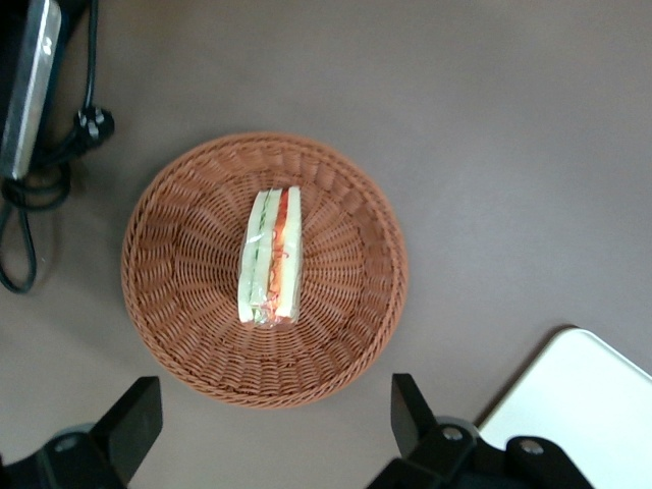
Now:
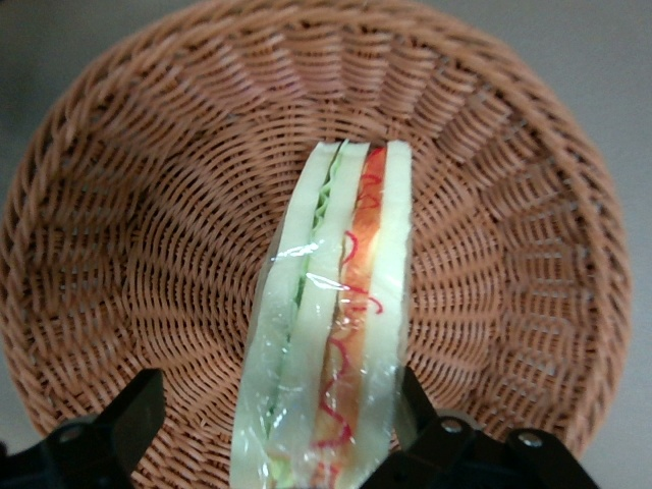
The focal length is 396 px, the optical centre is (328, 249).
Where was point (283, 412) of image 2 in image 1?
[254, 292]
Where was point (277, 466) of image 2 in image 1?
[255, 311]
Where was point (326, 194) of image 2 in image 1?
[264, 215]
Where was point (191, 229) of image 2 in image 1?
[204, 241]
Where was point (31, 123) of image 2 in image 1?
[117, 201]
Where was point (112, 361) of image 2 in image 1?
[174, 313]
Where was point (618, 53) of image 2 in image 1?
[393, 129]
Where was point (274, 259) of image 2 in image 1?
[245, 244]
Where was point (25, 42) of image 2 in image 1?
[112, 163]
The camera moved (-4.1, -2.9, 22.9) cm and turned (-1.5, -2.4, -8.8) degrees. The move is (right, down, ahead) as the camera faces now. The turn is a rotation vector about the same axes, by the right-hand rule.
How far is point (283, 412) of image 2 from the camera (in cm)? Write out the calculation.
Match in image 1: (254, 292)
Lens distortion: small
Without the rotation = (254, 292) rotated by (1.5, 2.4, 8.8) degrees = (266, 271)
Parallax in y = 271 - 412 = -141 px
Pixels from centre = 271 - 249 = 22 px
Depth = (focal length * move down - pixels from centre * move ahead) / parallax = (396 * (-2.9) - 22 * 22.9) / (-141) = (-1148.4 - 503.8) / (-141) = -1652.2 / (-141) = 11.7 cm
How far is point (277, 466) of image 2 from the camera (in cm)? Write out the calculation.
Match in image 1: (255, 311)
Lens distortion: small
Without the rotation = (255, 311) rotated by (1.5, 2.4, 8.8) degrees = (264, 290)
Parallax in y = 290 - 466 = -176 px
Pixels from centre = 290 - 249 = 41 px
Depth = (focal length * move down - pixels from centre * move ahead) / parallax = (396 * (-2.9) - 41 * 22.9) / (-176) = (-1148.4 - 938.9) / (-176) = -2087.3 / (-176) = 11.9 cm
